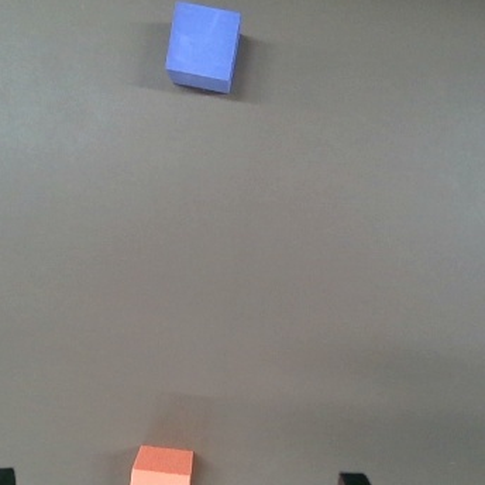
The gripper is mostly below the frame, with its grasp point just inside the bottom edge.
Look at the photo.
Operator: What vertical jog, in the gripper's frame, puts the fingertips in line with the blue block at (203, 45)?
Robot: up 0.24 m
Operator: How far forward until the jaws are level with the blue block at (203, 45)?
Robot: about 0.36 m
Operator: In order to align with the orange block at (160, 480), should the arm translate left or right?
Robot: left
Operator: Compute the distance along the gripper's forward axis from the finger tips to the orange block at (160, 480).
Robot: about 0.38 m
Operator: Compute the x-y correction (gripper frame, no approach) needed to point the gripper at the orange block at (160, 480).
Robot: left 0.05 m / down 0.19 m
